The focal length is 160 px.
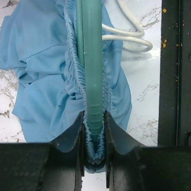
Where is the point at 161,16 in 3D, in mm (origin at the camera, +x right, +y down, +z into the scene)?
(106, -127, 246)

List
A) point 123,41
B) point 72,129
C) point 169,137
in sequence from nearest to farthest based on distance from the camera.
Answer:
1. point 72,129
2. point 169,137
3. point 123,41

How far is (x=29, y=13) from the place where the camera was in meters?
0.28

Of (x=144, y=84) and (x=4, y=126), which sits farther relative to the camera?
(x=4, y=126)

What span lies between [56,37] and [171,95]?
0.20m

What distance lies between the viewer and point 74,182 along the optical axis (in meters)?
0.07

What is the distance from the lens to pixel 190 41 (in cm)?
22.7

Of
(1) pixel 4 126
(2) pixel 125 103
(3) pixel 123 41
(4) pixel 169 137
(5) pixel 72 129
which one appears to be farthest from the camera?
(1) pixel 4 126

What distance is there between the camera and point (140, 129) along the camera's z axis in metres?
0.25

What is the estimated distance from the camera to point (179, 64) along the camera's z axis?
0.771 feet

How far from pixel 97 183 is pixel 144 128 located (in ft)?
0.43

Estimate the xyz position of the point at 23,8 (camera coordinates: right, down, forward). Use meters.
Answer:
(-0.130, -0.157, 0.282)

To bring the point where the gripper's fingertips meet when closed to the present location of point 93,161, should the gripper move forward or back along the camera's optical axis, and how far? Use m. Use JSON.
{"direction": "back", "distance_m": 0.046}

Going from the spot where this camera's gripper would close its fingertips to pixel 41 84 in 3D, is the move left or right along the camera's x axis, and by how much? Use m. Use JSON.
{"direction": "left", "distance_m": 0.093}

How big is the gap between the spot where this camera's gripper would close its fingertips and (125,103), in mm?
76

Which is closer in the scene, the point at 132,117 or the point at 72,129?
the point at 72,129

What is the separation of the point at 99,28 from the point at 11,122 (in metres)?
0.33

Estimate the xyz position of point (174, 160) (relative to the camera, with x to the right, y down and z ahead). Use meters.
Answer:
(0.016, 0.013, 0.031)

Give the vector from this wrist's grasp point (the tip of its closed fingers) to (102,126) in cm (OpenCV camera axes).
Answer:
(0.4, 0.4, -3.6)

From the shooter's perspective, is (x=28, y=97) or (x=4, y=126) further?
(x=4, y=126)

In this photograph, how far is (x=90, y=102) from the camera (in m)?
0.10

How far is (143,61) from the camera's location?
25.1 centimetres

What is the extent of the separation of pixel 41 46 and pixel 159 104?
0.21 m

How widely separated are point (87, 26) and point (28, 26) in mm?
233

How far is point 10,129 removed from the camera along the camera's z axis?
343 mm

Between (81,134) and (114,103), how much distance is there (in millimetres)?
111

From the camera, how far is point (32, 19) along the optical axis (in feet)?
0.89
